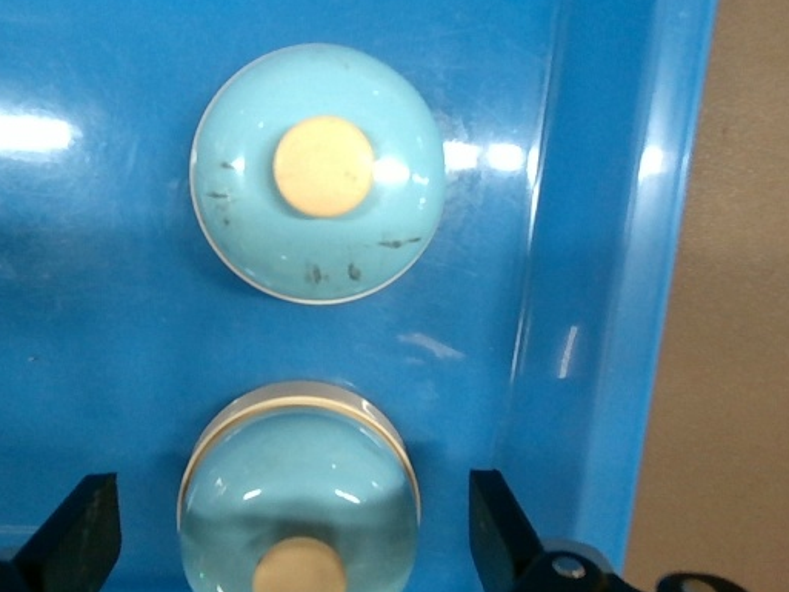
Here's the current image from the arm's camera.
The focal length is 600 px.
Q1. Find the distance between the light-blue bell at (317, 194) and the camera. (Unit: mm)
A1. 117 mm

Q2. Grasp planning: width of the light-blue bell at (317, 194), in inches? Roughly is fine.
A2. 2 in

